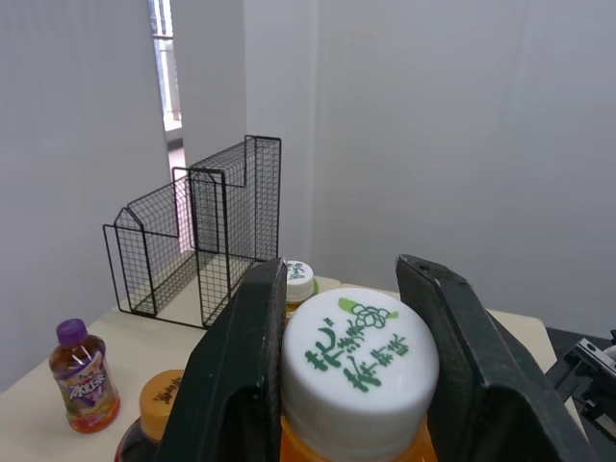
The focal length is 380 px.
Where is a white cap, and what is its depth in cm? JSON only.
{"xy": [360, 356], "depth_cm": 7.0}
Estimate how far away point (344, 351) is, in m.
0.071
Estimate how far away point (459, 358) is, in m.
0.063
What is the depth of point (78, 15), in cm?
65.2
